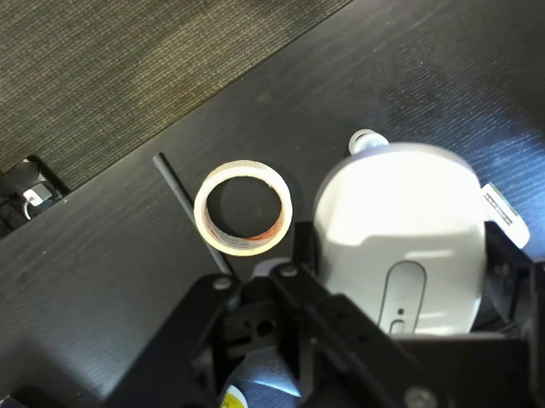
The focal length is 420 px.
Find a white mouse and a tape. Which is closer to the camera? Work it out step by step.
White mouse: pixel (403, 226), depth ≈ 14.2 cm
Tape: pixel (242, 170), depth ≈ 38.8 cm
Comparison: 14.2 < 38.8
Closer: white mouse
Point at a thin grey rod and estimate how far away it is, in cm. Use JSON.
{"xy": [172, 181], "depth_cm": 40.4}
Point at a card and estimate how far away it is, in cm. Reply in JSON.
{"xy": [505, 215], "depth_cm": 44.6}
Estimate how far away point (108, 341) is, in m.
0.462
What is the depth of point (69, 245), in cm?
42.0
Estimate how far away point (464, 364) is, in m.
0.088
